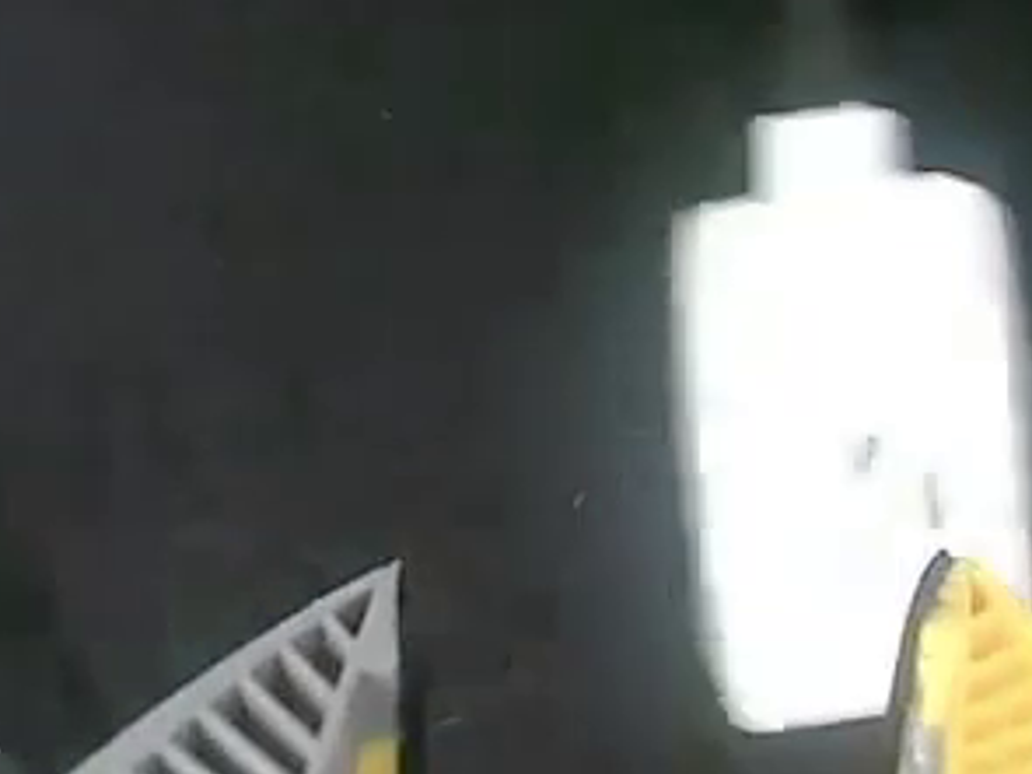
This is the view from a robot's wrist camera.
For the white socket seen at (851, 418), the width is 3.8 centimetres.
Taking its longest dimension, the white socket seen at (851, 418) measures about 6.5 centimetres.
